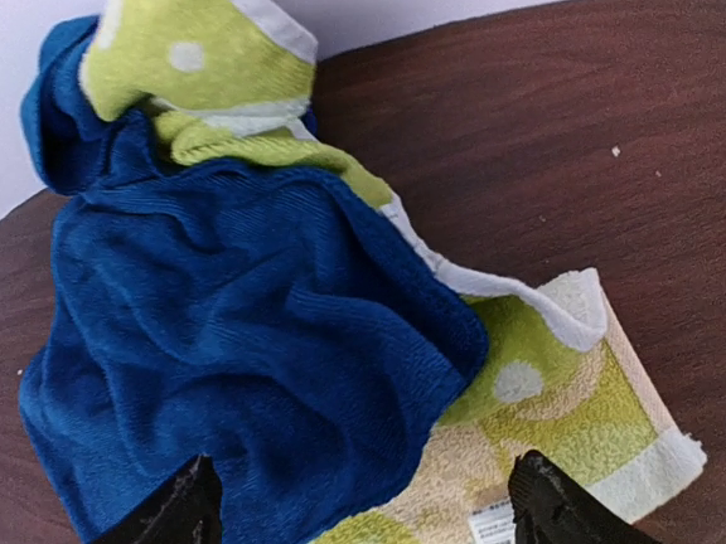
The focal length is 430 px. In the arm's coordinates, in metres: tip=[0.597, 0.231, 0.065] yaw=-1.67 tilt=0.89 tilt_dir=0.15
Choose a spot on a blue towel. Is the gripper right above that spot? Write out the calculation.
Blue towel: at (250, 323)
Going straight down, the gripper lands at: (376, 476)
Offset right in the image ~ -0.035 m
Offset up in the image ~ 0.044 m
Image right, in the arm's axes = (cos(yaw), sin(yaw)) = (cos(-1.67), sin(-1.67)) = (-0.099, -0.995)
Image up, in the arm's axes = (-sin(yaw), cos(yaw)) = (0.995, -0.099)
Move = offset right * image right + offset up * image up = -0.035 * (-0.099, -0.995) + 0.044 * (0.995, -0.099) = (0.047, 0.030) m
Target = tip + move = (0.597, 0.231) + (0.047, 0.030) = (0.644, 0.261) m
Distance to move = sqrt(0.047**2 + 0.030**2) = 0.056 m
Lined up (within 0.02 m)? 0.056 >= 0.02, so no
